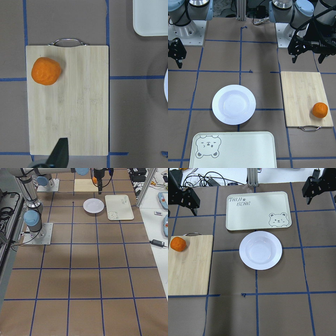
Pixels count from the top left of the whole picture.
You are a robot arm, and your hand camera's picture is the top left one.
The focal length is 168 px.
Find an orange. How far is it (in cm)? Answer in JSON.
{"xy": [45, 71], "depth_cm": 42.3}
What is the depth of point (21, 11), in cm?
49.2
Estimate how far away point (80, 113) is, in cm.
50.8
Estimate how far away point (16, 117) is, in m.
0.52
